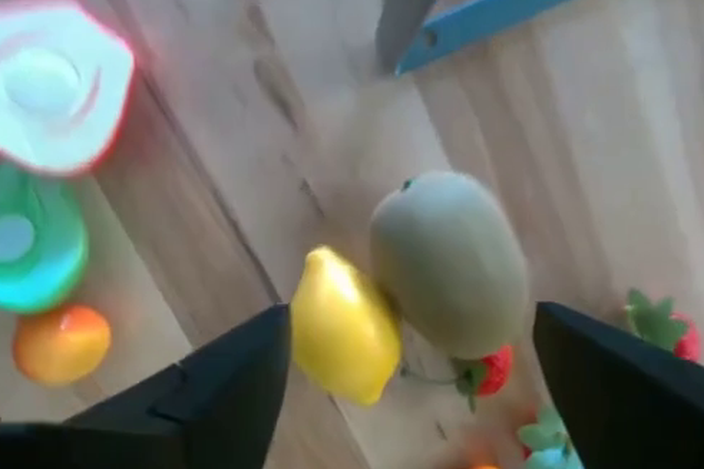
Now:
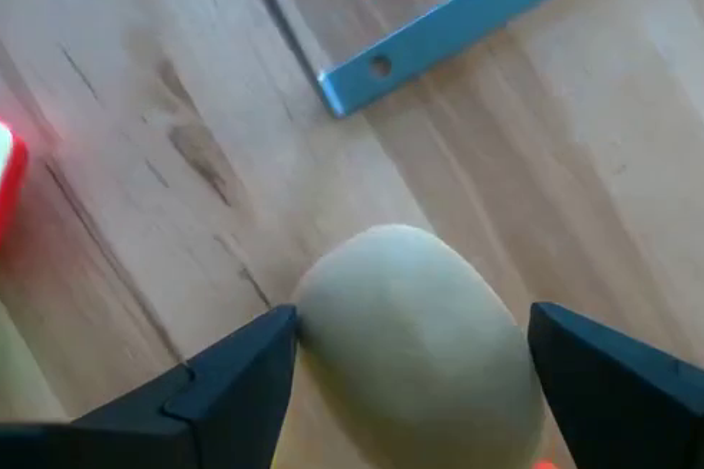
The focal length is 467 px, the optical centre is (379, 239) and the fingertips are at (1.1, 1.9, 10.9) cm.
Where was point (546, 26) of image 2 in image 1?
[560, 24]
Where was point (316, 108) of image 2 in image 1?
[374, 64]
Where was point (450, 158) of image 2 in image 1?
[471, 118]
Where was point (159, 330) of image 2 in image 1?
[235, 225]
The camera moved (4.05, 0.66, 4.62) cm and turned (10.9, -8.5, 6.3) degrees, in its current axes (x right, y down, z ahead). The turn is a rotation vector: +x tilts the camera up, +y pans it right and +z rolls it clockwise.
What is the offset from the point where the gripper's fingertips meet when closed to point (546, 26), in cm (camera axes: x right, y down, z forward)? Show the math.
Match in image 1: (560, 24)
Lens distortion: small
With the camera's turn undone = (560, 24) rotated by (-10.9, 8.5, -6.3) degrees = (608, 92)
Disparity in y = 92 − 26 = 66 px
Pixels from centre = 92 − 239 = -147 px
Depth = (focal length × move down − pixels from centre × move ahead) ÷ disparity = (467 × 0.66 − (-147) × 4.62) ÷ 66 = (308.22 − (-679.14)) ÷ 66 = 987.36 ÷ 66 = 15.0 cm
Right of the camera = (x − centre x) × depth ÷ focal length = (546 − 379) × 15.0 ÷ 467 = 5.4 cm
Down from the camera = (y − centre y) × depth ÷ focal length = (26 − 239) × 15.0 ÷ 467 = -6.8 cm
Offset = (right, down, depth) − fingertips = (5.4, -6.8, 15.0) − (1.1, 1.9, 10.9) = (4.3, -8.7, 4.1) cm
Would closing now pinch that exact spot? no
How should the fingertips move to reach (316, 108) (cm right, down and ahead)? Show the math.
Match in image 1: (374, 64)
Lens distortion: small
With the camera's turn undone = (374, 64) rotated by (-10.9, 8.5, -6.3) degrees = (429, 157)
Disparity in x = 429 − 316 = 113 px
Pixels from centre = 429 − 379 = 50 px
Depth = (focal length × move right − pixels from centre × move ahead) ÷ disparity = (467 × 4.05 − 50 × 4.62) ÷ 113 = (1891.35 − 231) ÷ 113 = 1660.35 ÷ 113 = 14.7 cm
Right of the camera = (x − centre x) × depth ÷ focal length = (316 − 379) × 14.7 ÷ 467 = -2.0 cm
Down from the camera = (y − centre y) × depth ÷ focal length = (108 − 239) × 14.7 ÷ 467 = -4.1 cm
Offset = (right, down, depth) − fingertips = (-2.0, -4.1, 14.7) − (1.1, 1.9, 10.9) = (-3.1, -6.0, 3.8) cm
Would closing now pinch that exact spot? no
